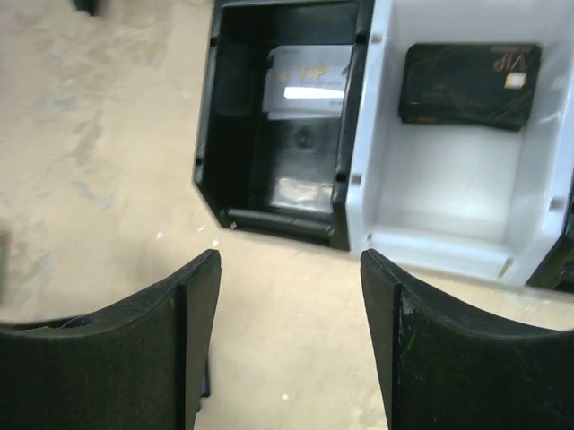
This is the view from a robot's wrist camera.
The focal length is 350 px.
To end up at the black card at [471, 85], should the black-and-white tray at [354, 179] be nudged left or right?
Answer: Right
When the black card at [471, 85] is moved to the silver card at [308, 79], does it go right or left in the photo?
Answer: Left
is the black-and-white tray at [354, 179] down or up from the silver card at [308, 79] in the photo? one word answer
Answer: Down
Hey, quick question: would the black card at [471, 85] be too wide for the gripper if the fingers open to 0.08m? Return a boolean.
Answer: False
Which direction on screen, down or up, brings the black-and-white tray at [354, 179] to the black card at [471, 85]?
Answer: Up
